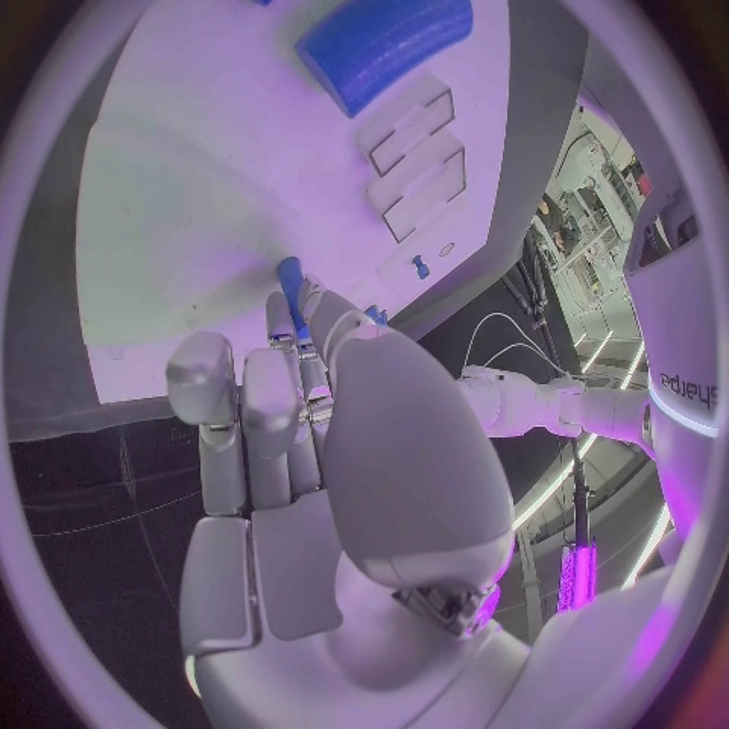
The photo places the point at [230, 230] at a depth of 9.3 centimetres.
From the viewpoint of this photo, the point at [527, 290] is 59.9 centimetres away.
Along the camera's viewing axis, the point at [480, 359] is 70.5 centimetres out.
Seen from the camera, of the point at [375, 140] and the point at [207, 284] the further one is the point at [207, 284].
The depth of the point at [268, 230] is 10.8 centimetres.
